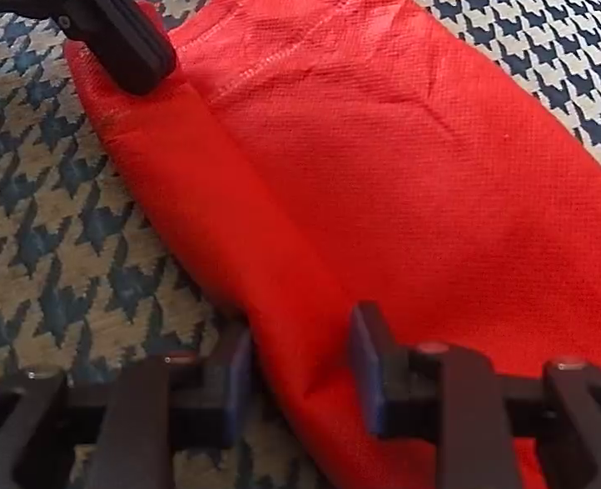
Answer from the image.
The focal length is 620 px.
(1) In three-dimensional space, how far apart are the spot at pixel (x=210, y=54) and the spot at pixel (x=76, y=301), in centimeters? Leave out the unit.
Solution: 11.6
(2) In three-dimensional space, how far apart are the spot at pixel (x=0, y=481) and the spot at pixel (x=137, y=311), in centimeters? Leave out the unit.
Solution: 11.3
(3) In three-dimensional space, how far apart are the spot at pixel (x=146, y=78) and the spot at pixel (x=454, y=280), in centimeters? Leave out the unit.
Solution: 12.2
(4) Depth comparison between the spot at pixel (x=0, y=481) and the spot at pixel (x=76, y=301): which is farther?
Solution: spot at pixel (x=76, y=301)
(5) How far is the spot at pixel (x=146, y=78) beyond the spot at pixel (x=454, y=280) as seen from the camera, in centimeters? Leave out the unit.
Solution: 3.4
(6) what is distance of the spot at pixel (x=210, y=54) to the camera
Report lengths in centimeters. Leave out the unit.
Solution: 23.4
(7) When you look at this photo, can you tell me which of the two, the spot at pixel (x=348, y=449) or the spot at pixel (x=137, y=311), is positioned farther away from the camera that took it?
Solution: spot at pixel (x=137, y=311)
